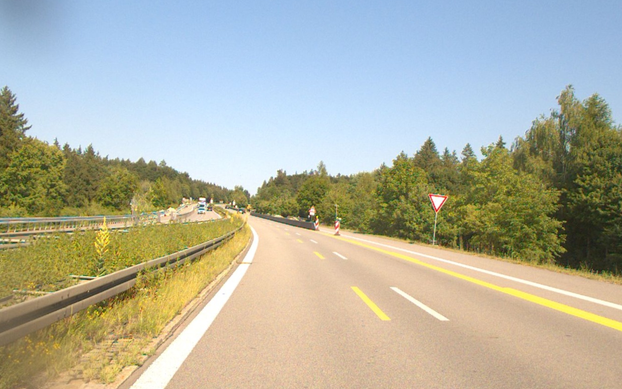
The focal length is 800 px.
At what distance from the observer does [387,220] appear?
78694 mm

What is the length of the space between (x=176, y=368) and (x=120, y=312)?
2.64 metres

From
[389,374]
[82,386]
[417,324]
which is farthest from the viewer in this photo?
[417,324]

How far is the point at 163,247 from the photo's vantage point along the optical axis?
15223mm

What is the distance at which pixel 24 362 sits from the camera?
669 cm

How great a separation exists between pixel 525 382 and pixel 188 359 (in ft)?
11.4

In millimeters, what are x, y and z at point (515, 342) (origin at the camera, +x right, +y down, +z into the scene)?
(2507, 1722, 9776)

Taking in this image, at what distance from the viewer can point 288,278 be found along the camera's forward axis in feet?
64.1

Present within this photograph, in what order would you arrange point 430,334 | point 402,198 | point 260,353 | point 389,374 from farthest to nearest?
point 402,198 → point 430,334 → point 260,353 → point 389,374

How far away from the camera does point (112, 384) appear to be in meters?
7.20

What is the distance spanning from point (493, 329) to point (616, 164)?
208 ft

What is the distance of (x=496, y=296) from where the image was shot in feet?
51.0

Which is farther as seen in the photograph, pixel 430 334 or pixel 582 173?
pixel 582 173

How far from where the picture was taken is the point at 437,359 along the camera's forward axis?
8.55 metres

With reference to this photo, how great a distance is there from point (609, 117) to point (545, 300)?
213ft

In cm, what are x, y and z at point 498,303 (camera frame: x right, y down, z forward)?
(336, 185, 1429)

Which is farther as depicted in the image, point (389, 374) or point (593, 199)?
point (593, 199)

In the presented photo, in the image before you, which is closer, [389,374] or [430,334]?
[389,374]

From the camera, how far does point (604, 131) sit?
7071cm

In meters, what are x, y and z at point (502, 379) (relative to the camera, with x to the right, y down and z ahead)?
(1.79, 1.65, 7.45)

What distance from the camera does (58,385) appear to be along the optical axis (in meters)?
7.14

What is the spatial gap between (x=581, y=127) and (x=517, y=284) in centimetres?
6095

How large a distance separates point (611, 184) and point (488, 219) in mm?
27765
